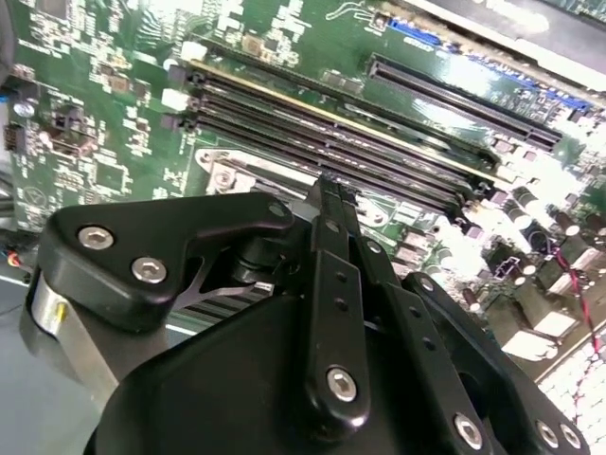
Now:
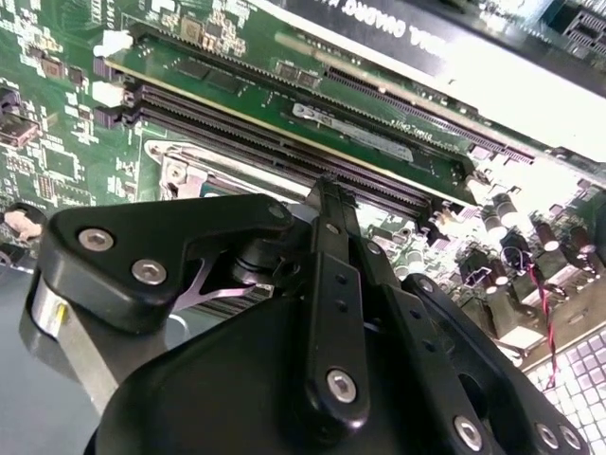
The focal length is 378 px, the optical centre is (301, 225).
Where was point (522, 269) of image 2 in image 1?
[549, 254]
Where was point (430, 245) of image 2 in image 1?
[464, 233]
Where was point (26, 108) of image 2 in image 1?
[85, 123]
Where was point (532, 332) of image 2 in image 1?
[565, 317]
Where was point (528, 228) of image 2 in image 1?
[548, 219]
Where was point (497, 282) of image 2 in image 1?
[525, 272]
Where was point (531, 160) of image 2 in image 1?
[550, 148]
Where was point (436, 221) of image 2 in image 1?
[468, 210]
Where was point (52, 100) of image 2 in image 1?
[113, 114]
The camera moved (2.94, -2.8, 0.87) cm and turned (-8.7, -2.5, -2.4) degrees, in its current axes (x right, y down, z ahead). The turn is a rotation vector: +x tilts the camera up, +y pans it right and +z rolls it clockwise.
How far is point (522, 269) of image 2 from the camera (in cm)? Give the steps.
In image 1: (549, 254)
Lens distortion: small
Corrected for the turn = (549, 254) rotated by (8.7, 2.5, 2.4) degrees = (572, 208)
Shift in y = 208 - 269 = -61 px
Pixels from centre = 208 - 225 = -17 px
Depth = (focal length * move down - pixels from centre * move ahead) / shift = (378 * (-2.8) - (-17) * 0.87) / (-61) = (-1058.4 - (-14.79)) / (-61) = -1043.61 / (-61) = 17.1 cm
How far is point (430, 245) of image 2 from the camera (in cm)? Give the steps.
In image 1: (464, 233)
Lens distortion: small
Corrected for the turn = (464, 233) rotated by (8.7, 2.5, 2.4) degrees = (486, 182)
Shift in y = 182 - 245 = -63 px
Pixels from centre = 182 - 225 = -43 px
Depth = (focal length * move down - pixels from centre * move ahead) / shift = (378 * (-2.8) - (-43) * 0.87) / (-63) = (-1058.4 - (-37.41)) / (-63) = -1020.99 / (-63) = 16.2 cm
